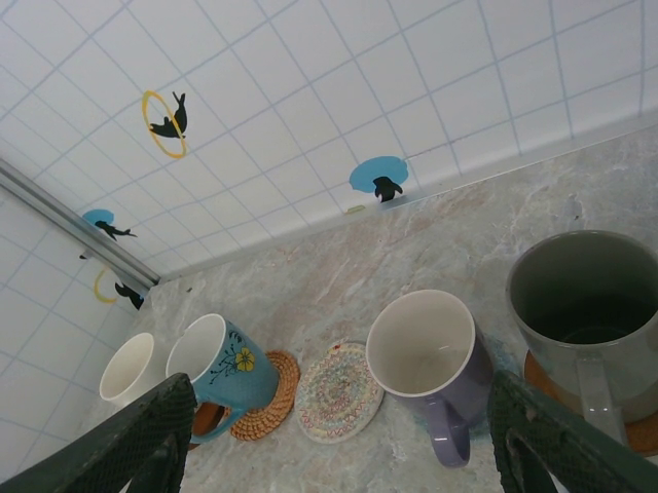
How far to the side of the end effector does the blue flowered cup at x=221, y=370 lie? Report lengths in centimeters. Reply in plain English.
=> The off-center distance of the blue flowered cup at x=221, y=370 from the gripper centerline is 11.2 centimeters to the left.
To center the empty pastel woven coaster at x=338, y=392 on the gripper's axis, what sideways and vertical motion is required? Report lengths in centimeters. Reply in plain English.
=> In the gripper's own frame, pointing the fingers straight at the empty pastel woven coaster at x=338, y=392 calls for a shift of 0.1 centimeters to the right and 24.1 centimeters down.
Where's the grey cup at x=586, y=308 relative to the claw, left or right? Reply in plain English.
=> For alignment with the grey cup at x=586, y=308, the direction of travel is right.
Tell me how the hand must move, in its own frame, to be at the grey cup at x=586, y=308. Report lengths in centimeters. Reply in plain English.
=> The fingertips will meet the grey cup at x=586, y=308 after a gripper-frame move of 17.9 centimeters to the right, 9.3 centimeters down and 17.1 centimeters forward.
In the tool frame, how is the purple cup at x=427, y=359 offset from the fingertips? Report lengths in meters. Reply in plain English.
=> In the tool frame, the offset from the fingertips to the purple cup at x=427, y=359 is 0.082 meters to the right, 0.182 meters down and 0.217 meters forward.
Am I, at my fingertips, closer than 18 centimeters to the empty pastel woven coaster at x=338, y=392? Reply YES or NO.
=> NO
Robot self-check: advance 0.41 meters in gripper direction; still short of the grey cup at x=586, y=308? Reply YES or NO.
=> NO
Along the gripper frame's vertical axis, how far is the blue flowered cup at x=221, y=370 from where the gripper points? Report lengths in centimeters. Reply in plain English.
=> For the arm to point straight at the blue flowered cup at x=221, y=370, its up/down shift in the gripper's frame is 20.3 centimeters down.
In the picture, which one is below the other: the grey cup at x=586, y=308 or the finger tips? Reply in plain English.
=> In the picture, the finger tips are below the grey cup at x=586, y=308.
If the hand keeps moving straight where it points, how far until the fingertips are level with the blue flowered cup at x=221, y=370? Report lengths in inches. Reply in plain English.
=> The forward offset of the blue flowered cup at x=221, y=370 from the gripper's fingertips along the gripper's axis is 8.8 inches.
